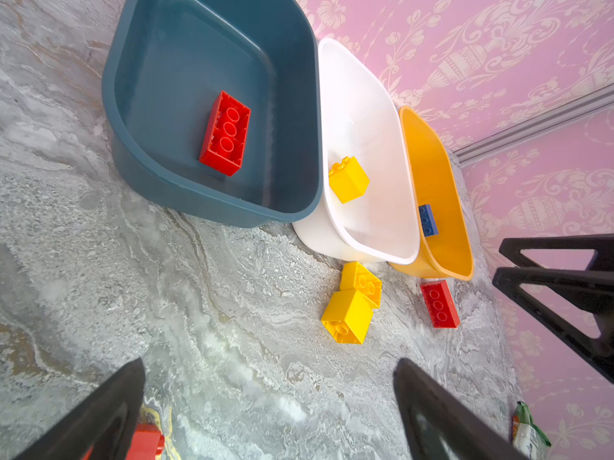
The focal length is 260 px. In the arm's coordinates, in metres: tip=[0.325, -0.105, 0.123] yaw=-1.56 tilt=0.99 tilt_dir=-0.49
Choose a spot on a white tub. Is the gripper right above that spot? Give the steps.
White tub: at (365, 230)
Where the gripper would land: (170, 354)
Gap right in the picture ≈ 0.241 m
Gap up in the picture ≈ 0.130 m
Picture right, in the arm's axes = (cos(yaw), sin(yaw)) = (cos(-1.56), sin(-1.56)) = (0.011, -1.000)
Picture up, in the arm's axes = (-sin(yaw), cos(yaw)) = (1.000, 0.011)
Move = gap right * picture right + gap up * picture up = 0.241 * (0.011, -1.000) + 0.130 * (1.000, 0.011) = (0.133, -0.240) m
Target = tip + move = (0.325, -0.105) + (0.133, -0.240) = (0.458, -0.345) m
Length of the move = sqrt(0.133^2 + (-0.240)^2) = 0.274 m
Lined up (within 0.02 m)? 0.274 >= 0.02, so no
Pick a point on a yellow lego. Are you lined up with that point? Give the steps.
Yellow lego: at (347, 178)
Where the gripper would land: (170, 354)
Gap right in the picture ≈ 0.178 m
Gap up in the picture ≈ 0.174 m
Picture right, in the arm's axes = (cos(yaw), sin(yaw)) = (cos(-1.56), sin(-1.56)) = (0.011, -1.000)
Picture up, in the arm's axes = (-sin(yaw), cos(yaw)) = (1.000, 0.011)
Move = gap right * picture right + gap up * picture up = 0.178 * (0.011, -1.000) + 0.174 * (1.000, 0.011) = (0.176, -0.176) m
Target = tip + move = (0.325, -0.105) + (0.176, -0.176) = (0.501, -0.281) m
Length of the move = sqrt(0.176^2 + (-0.176)^2) = 0.249 m
Lined up (within 0.02 m)? 0.249 >= 0.02, so no
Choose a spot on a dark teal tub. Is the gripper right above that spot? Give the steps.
Dark teal tub: at (188, 48)
Where the gripper would land: (170, 354)
Gap right in the picture ≈ -0.016 m (measured parallel to the ground, though from here the point appears right of the landing spot)
Gap up in the picture ≈ 0.255 m
Picture right, in the arm's axes = (cos(yaw), sin(yaw)) = (cos(-1.56), sin(-1.56)) = (0.011, -1.000)
Picture up, in the arm's axes = (-sin(yaw), cos(yaw)) = (1.000, 0.011)
Move = gap right * picture right + gap up * picture up = -0.016 * (0.011, -1.000) + 0.255 * (1.000, 0.011) = (0.255, 0.019) m
Target = tip + move = (0.325, -0.105) + (0.255, 0.019) = (0.580, -0.086) m
Length of the move = sqrt(0.255^2 + 0.019^2) = 0.256 m
Lined up (within 0.02 m)? 0.256 >= 0.02, so no
